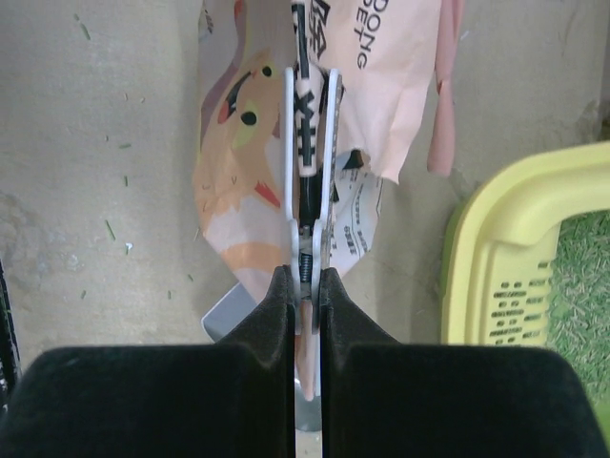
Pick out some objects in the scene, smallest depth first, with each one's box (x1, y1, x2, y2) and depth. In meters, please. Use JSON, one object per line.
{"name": "plastic bag", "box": [193, 0, 440, 301], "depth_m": 0.174}
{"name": "yellow plastic litter box", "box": [441, 142, 610, 346], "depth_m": 0.230}

